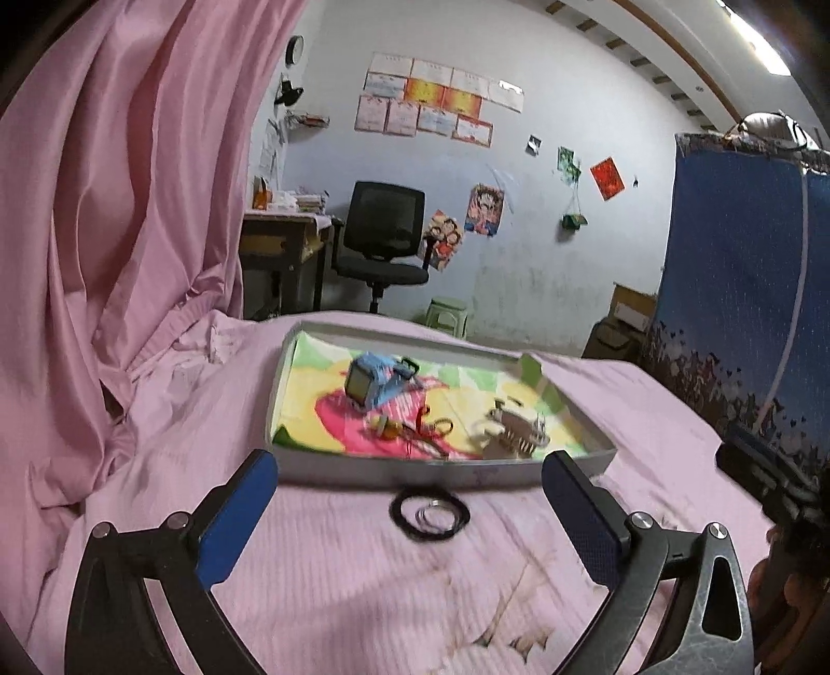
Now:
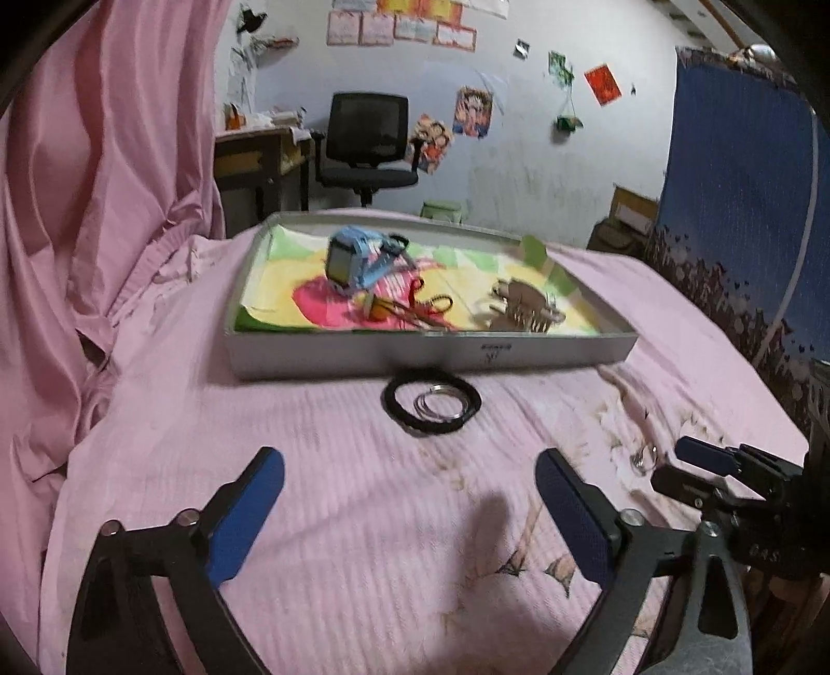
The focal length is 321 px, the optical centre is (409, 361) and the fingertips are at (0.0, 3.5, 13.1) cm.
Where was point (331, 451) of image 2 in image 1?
[350, 550]
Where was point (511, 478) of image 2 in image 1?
[488, 578]
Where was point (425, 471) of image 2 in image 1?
[422, 570]
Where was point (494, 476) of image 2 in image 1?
[474, 576]
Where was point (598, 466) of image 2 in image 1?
[564, 568]
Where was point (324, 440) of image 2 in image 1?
[344, 541]
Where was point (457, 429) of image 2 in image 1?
[448, 538]
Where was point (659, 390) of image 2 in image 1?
[633, 498]
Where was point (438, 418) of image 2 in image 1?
[434, 529]
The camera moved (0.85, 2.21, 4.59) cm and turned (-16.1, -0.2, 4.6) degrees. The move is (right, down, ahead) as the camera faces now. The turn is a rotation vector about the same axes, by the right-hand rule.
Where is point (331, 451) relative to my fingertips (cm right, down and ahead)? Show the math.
In image 1: (350, 550)
Lens distortion: too large to triangulate
Depth ~ 14.1 cm
Right of the camera ~ -3.6 cm
Down from the camera ~ 4.1 cm
Offset = (right, down, depth) - fingertips = (-3.6, 4.1, 14.1) - (0.0, 3.5, 13.1) = (-3.6, 0.6, 1.0) cm
Between the fingers? maybe
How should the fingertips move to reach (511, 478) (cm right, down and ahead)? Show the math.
In image 1: (488, 578)
Lens distortion: too large to triangulate
Depth ~ 13.6 cm
Right of the camera ~ 4.7 cm
Down from the camera ~ 5.4 cm
Offset = (right, down, depth) - fingertips = (4.7, 5.4, 13.6) - (0.0, 3.5, 13.1) = (4.7, 1.9, 0.5) cm
Between the fingers? no
